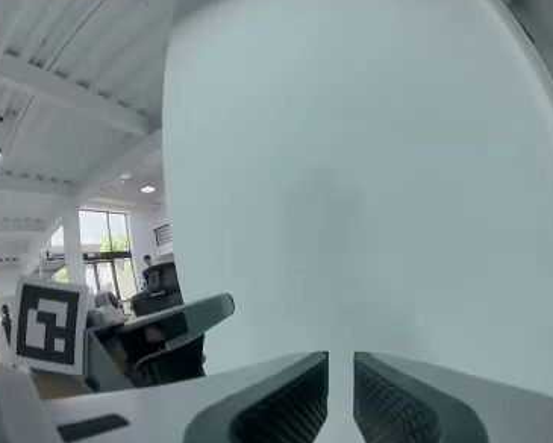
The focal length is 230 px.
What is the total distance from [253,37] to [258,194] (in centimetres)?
65.6

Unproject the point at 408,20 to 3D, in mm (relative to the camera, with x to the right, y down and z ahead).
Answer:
(401, -713, 558)

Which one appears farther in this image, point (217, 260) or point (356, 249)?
point (217, 260)

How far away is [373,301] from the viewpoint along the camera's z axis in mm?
595

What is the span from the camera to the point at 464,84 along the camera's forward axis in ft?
1.590

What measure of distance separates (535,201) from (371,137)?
54.2cm

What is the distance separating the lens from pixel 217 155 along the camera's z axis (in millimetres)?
844

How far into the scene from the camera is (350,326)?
0.620 meters

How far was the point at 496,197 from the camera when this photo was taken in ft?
1.474

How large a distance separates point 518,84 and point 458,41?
0.809 ft

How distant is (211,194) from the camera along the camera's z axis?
2.779ft

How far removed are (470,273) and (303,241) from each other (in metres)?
0.504

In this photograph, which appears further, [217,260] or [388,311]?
[217,260]

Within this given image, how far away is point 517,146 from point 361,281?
2.087 ft

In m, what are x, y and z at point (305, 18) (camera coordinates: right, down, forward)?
(0.061, -0.772, 0.721)

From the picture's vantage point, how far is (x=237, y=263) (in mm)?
789

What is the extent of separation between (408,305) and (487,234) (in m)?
0.312

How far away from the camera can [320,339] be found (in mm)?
659

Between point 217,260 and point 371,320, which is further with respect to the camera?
point 217,260

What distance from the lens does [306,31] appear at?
28.15 inches

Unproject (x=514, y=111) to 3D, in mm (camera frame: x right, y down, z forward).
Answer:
(687, -357, 415)
